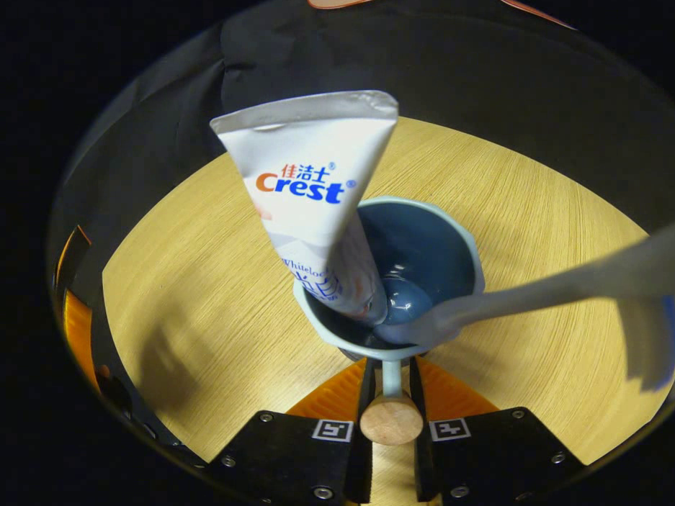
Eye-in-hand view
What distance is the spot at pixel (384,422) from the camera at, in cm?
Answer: around 6.2cm
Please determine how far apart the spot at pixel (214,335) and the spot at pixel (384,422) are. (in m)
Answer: around 0.274m
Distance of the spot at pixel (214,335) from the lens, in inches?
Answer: around 10.2in
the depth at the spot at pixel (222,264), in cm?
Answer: around 32.4cm
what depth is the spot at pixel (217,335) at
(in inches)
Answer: around 10.1in
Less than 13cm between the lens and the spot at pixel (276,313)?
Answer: no
